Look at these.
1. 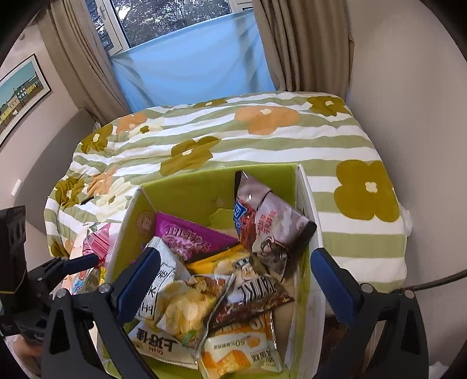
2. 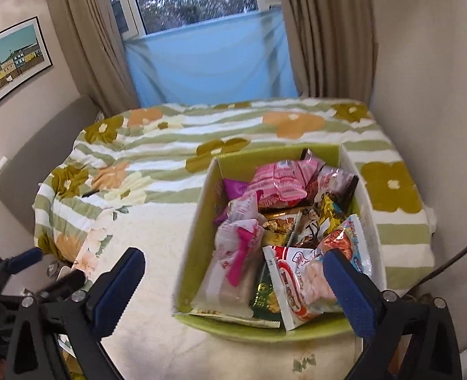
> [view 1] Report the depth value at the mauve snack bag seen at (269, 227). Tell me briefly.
19.7 centimeters, roughly.
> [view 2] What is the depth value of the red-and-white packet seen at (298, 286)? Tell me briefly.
Estimated at 20.2 centimeters.
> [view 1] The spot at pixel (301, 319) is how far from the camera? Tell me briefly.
I'd say 16.4 centimeters.
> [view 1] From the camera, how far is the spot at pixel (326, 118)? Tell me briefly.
Estimated at 70.4 centimeters.
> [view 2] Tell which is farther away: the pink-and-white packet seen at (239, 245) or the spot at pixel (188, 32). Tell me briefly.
Farther: the spot at pixel (188, 32)
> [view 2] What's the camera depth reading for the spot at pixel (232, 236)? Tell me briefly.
24.7 centimeters or so.
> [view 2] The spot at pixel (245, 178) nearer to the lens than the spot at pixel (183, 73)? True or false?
True.
